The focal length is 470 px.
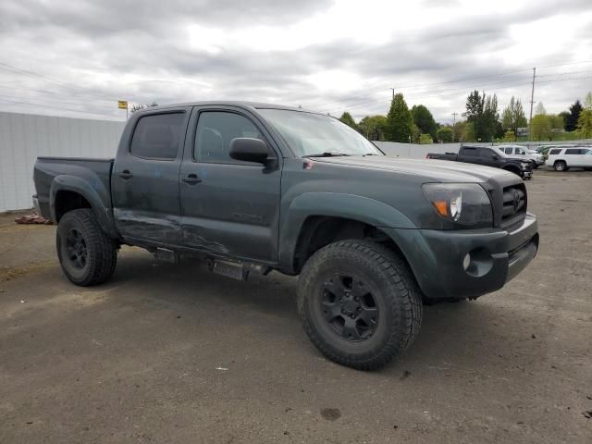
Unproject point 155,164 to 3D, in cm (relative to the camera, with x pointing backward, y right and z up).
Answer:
(-435, -130, 54)

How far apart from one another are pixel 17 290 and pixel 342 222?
12.2ft

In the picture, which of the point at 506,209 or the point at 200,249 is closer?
the point at 506,209

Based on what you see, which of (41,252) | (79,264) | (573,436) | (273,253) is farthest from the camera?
(41,252)

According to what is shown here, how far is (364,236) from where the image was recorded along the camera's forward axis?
11.7 ft

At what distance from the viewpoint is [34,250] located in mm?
6941

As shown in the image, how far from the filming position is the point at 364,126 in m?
73.2

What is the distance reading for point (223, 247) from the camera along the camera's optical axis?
3881mm

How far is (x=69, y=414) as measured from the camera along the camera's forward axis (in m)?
2.65

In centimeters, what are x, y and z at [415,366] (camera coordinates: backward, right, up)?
(-325, 83, -101)

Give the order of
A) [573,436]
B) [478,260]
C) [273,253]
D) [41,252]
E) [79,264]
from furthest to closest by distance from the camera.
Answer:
[41,252] > [79,264] > [273,253] > [478,260] > [573,436]

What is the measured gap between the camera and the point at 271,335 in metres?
3.81

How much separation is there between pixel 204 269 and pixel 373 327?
324cm

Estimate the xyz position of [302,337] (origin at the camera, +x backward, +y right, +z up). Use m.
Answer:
(-3.77, 0.05, -0.93)

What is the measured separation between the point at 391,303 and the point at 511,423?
35.9 inches

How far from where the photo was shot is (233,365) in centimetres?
325

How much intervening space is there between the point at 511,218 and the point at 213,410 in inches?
94.2

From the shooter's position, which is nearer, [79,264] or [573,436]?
[573,436]

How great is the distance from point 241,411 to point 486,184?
81.6 inches

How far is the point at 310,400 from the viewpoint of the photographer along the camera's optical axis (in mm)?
2801

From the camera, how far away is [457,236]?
9.29 feet

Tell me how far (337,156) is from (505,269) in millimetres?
1533

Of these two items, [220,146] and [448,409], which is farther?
[220,146]
